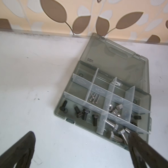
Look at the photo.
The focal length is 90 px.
Are my finger tips less than 0.6m off from the containers at [83, 82]? (yes/no)
Yes.
